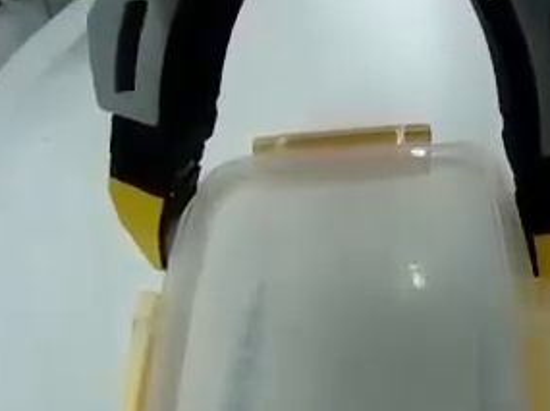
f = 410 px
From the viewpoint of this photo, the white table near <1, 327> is 254 millimetres away.
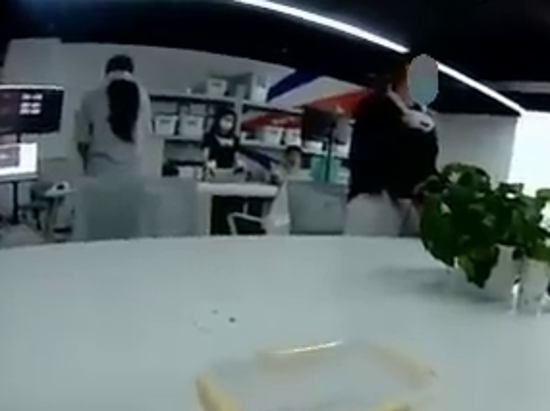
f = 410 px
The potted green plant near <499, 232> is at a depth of 735 millimetres.
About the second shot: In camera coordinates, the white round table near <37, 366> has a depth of 393 millimetres.
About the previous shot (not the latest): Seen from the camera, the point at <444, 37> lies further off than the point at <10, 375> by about 81 millimetres.
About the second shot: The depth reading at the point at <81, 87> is 4706 millimetres.
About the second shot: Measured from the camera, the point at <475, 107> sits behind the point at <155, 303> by 5451 millimetres.
